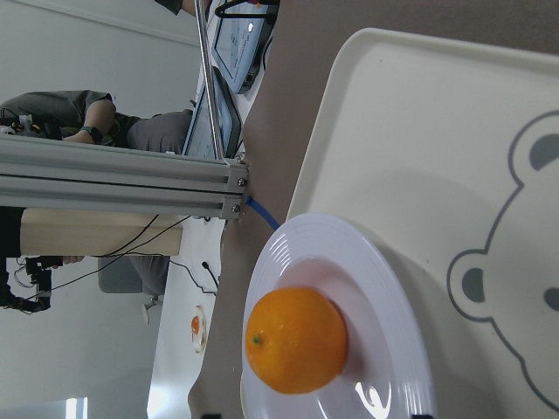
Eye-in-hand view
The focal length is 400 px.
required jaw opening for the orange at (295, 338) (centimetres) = 6.5
